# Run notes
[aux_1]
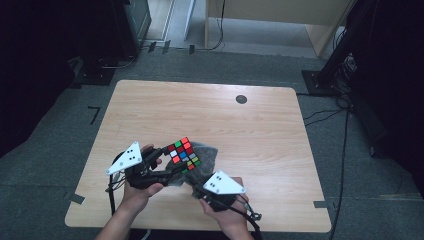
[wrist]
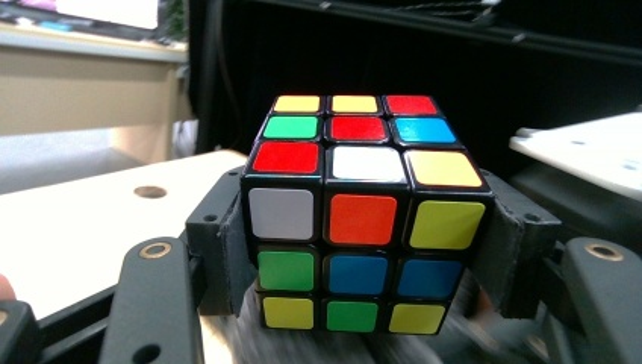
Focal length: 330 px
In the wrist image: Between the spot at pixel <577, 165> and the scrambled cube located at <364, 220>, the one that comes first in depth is the scrambled cube located at <364, 220>.
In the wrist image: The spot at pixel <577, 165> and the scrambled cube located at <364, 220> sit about 11.2 centimeters from each other.
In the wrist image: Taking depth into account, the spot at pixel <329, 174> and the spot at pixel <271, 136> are 2.5 centimeters apart.
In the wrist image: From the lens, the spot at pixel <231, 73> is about 145.3 centimeters away.
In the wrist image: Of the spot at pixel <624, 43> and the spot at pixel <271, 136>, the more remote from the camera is the spot at pixel <624, 43>.
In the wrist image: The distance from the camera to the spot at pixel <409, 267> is 9.3 centimeters.
